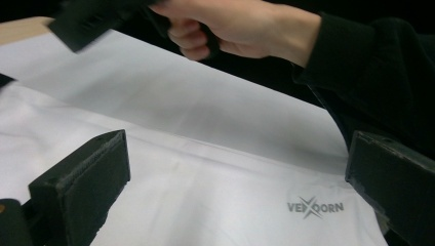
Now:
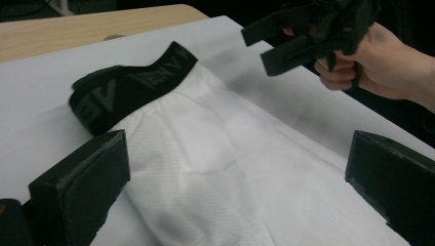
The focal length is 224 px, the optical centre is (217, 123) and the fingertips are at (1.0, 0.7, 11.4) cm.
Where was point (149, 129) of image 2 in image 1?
out of view
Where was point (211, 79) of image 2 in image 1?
[36, 98]
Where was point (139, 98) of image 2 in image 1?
out of view
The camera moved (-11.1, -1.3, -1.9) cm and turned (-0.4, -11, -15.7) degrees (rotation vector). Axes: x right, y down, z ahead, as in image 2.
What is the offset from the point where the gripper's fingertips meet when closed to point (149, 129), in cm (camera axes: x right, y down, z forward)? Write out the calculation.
In image 1: out of view, so can't triangulate
Estimated depth ~ 16.8 cm
Right of the camera = (x - centre x) * depth / focal length = (149 - 217) * 16.8 / 224 = -5.1 cm
Down from the camera = (y - centre y) * depth / focal length = (129 - 123) * 16.8 / 224 = 0.5 cm
Offset = (right, down, depth) - fingertips = (-5.1, 0.5, 16.8) - (1.0, 0.7, 11.4) = (-6.1, -0.2, 5.4) cm
If I closed now, would that point be between the fingertips? no
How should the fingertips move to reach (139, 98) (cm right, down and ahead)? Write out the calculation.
In image 1: out of view, so can't triangulate
Estimated depth ~ 17.2 cm
Right of the camera = (x - centre x) * depth / focal length = (139 - 217) * 17.2 / 224 = -6.0 cm
Down from the camera = (y - centre y) * depth / focal length = (98 - 123) * 17.2 / 224 = -1.9 cm
Offset = (right, down, depth) - fingertips = (-6.0, -1.9, 17.2) - (1.0, 0.7, 11.4) = (-7.0, -2.6, 5.8) cm
If I closed now, would that point be between the fingertips? no
